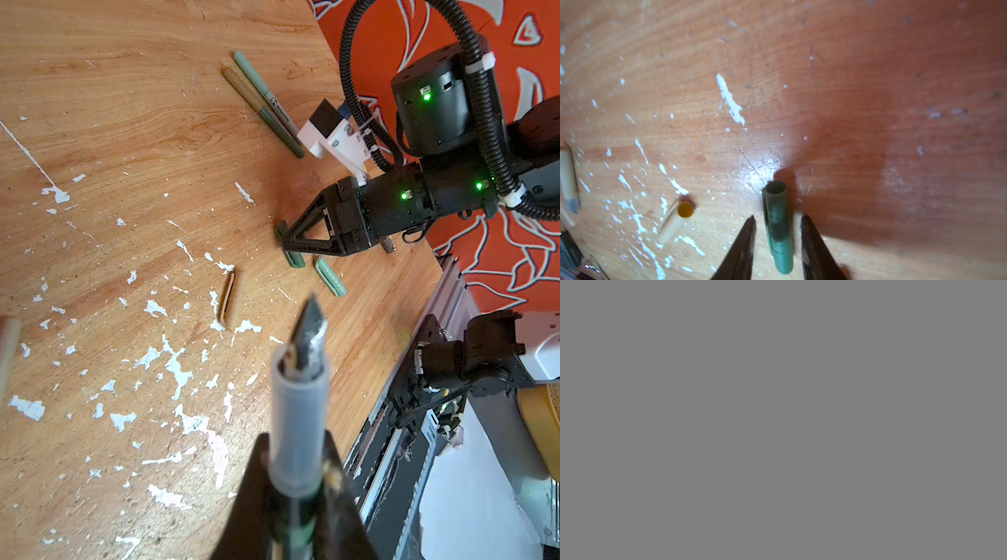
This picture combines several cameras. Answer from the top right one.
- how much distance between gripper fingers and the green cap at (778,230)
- 0.006 meters away.
